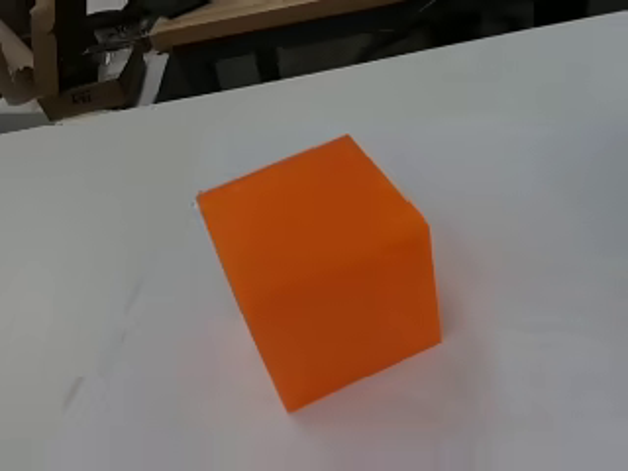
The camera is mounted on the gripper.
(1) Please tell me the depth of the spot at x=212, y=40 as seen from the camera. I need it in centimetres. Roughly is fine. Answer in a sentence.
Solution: The range from the camera to the spot at x=212, y=40 is 106 centimetres.
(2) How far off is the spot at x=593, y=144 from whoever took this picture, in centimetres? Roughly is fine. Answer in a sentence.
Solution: From where the picture was taken, the spot at x=593, y=144 is about 38 centimetres away.
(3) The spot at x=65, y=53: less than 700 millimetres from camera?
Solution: no
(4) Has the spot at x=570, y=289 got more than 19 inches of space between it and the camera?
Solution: no
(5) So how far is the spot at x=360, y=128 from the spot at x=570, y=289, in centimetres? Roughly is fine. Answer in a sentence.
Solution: The segment joining the spot at x=360, y=128 and the spot at x=570, y=289 has a length of 21 centimetres.
